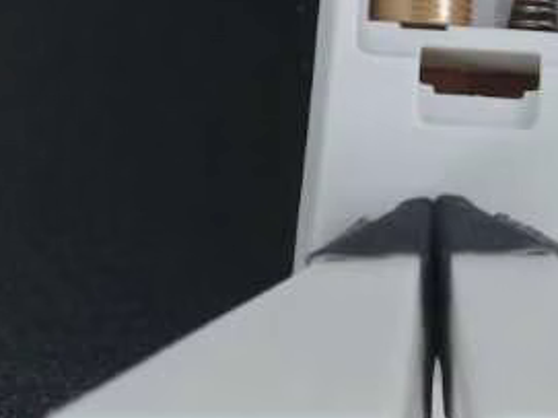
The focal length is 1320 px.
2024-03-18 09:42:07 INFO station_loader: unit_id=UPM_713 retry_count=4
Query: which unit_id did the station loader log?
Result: UPM_713
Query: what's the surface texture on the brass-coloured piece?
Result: Fine ribs or rings
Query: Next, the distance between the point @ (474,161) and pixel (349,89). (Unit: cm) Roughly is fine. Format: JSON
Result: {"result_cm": 2}
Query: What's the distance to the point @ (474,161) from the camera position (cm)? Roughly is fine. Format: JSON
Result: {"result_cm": 16}
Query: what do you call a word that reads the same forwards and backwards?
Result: It's called a palindrome.
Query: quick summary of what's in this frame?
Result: A gripper with two white fingers and dark grey tips is over a white plastic part with recesses, a brass-coloured piece and a coil at the top, against a black background.
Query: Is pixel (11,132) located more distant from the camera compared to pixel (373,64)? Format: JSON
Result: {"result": true}
